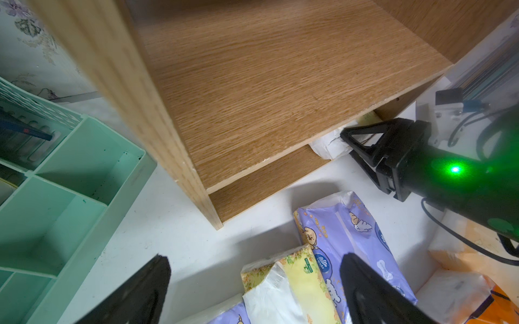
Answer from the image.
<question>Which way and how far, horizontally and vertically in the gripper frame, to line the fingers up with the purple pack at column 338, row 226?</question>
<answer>You'd move 10.7cm to the right and 9.4cm down.</answer>
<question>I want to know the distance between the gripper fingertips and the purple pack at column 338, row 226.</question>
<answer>The gap is 18.3cm.</answer>
